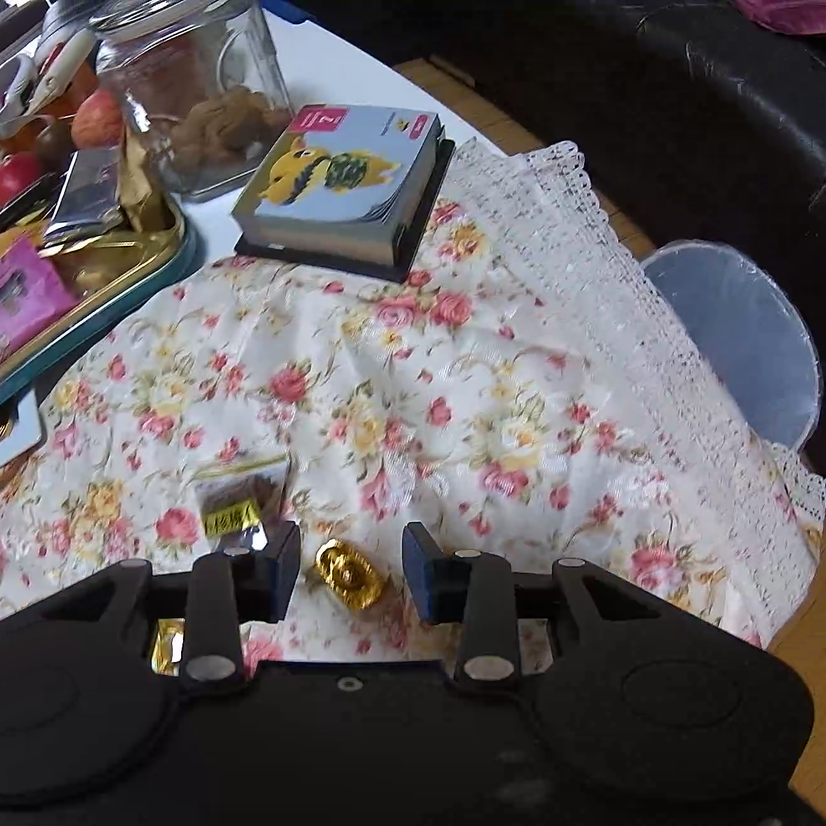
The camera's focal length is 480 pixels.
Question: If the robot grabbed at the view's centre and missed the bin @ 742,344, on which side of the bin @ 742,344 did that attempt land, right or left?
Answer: Left.

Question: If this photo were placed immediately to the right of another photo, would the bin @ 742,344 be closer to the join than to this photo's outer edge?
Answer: No.

